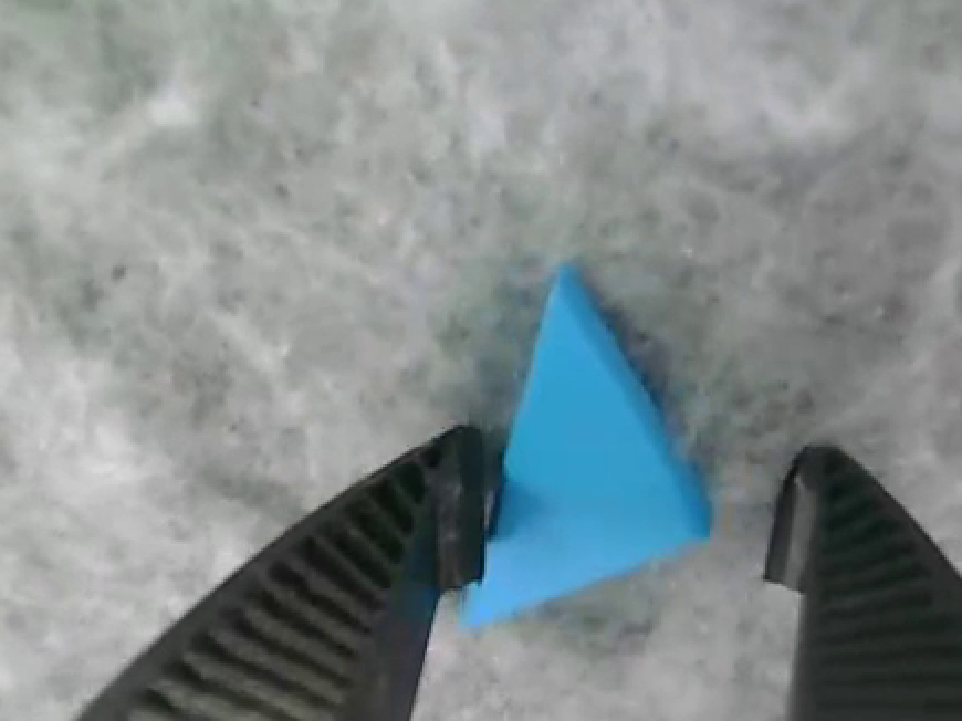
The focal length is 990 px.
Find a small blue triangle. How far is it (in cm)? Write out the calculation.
Location: (589, 463)
Edge pixels: (508, 442), (708, 498)
Span in pixels = √((708 − 508)² + (498 − 442)²) = 208 px
Physical span ≈ 2.5 cm
Depth = focal length × physical span ÷ span in pixels = 990 × 2.5 ÷ 208 = 11.9 cm
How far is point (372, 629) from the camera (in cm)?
9.2
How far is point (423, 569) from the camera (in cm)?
10.8
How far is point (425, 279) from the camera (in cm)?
10.9
